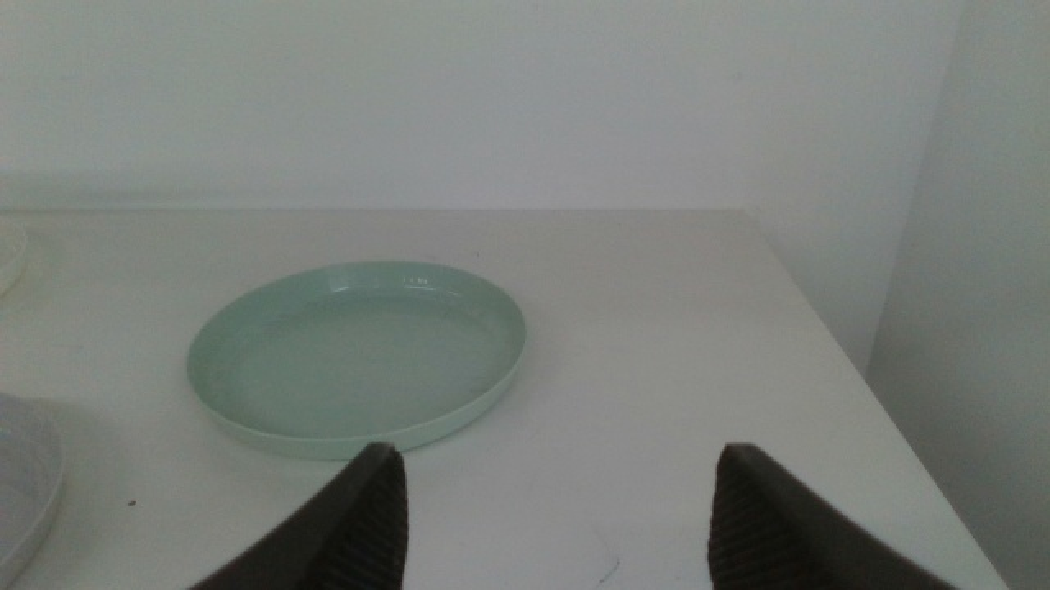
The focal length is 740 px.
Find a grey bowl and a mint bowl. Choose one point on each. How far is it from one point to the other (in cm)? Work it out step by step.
Grey bowl: pixel (25, 476), depth ≈ 35.2 cm
Mint bowl: pixel (356, 356), depth ≈ 44.5 cm
Gap in the image plane ≈ 14.4 cm
Depth gap = 44.5 − 35.2 = 9.3 cm
Total distance = √(gap in the image plane² + depth gap²) = √(14.4² + 9.3²) = 17.1 cm
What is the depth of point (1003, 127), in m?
0.522
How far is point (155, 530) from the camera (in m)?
0.325
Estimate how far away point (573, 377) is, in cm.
43.0
